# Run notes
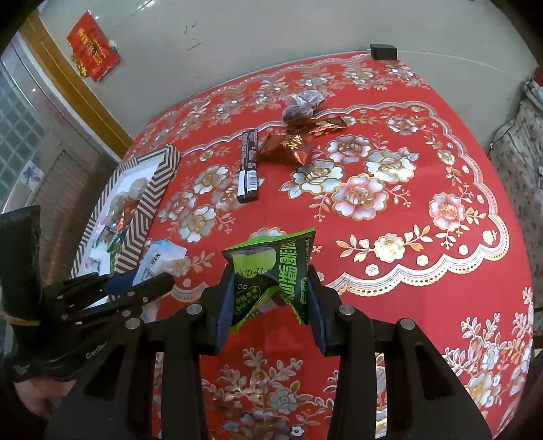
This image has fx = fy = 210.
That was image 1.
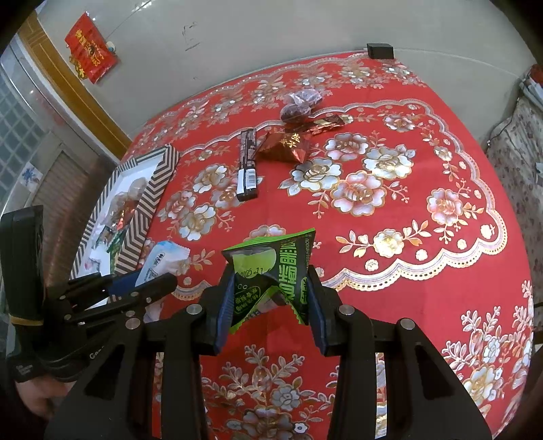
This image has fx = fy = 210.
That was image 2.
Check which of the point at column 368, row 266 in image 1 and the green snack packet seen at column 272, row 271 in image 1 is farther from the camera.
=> point at column 368, row 266 in image 1
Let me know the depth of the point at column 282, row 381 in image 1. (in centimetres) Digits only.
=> 14.4
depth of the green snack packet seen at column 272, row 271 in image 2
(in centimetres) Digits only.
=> 10.3
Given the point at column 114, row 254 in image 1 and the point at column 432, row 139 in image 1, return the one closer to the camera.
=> point at column 432, row 139 in image 1
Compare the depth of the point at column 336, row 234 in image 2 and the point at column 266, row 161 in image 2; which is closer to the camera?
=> point at column 336, row 234 in image 2
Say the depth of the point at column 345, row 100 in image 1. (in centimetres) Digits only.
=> 29.6
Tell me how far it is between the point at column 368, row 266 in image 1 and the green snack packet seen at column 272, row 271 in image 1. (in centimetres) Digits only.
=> 11.1
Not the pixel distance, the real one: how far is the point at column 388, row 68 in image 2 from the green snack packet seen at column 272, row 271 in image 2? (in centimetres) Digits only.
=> 50.8
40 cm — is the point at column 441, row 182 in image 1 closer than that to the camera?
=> Yes
